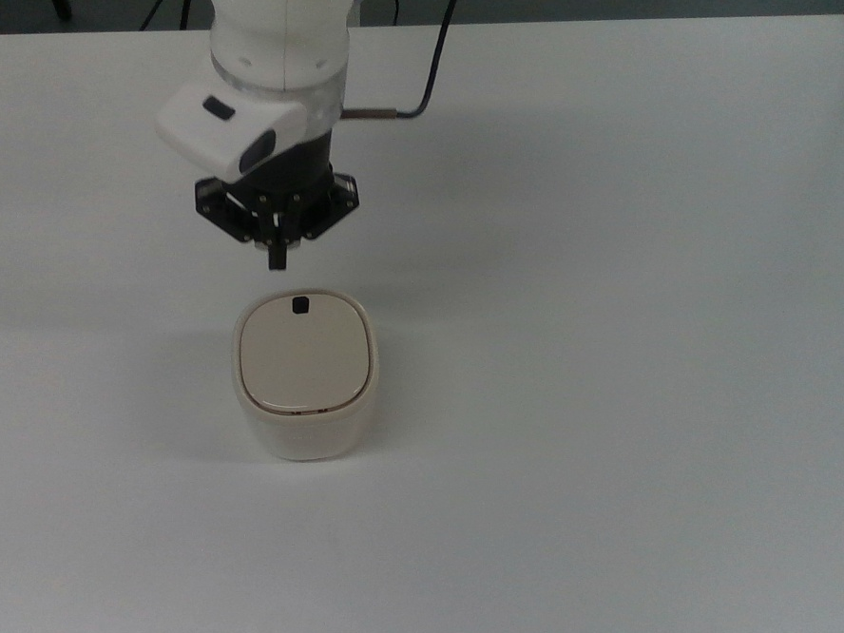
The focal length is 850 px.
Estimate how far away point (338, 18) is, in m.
0.50
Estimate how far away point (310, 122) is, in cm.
54.7
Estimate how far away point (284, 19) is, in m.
0.47
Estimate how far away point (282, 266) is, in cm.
72.1
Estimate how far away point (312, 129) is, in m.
0.55
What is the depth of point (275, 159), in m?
0.58
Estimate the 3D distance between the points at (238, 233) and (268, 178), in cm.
9.4
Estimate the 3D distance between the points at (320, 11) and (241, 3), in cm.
4.4
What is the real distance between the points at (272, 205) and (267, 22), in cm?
19.2
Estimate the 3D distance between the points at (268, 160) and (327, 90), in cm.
6.9
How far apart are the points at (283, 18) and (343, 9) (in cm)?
4.0
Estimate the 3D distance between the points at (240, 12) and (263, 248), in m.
0.25
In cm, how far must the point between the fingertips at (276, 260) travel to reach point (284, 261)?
1.8
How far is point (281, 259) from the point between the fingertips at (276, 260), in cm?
2.0
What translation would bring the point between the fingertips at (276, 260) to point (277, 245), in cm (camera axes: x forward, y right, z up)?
-2.1, 0.3, 1.1
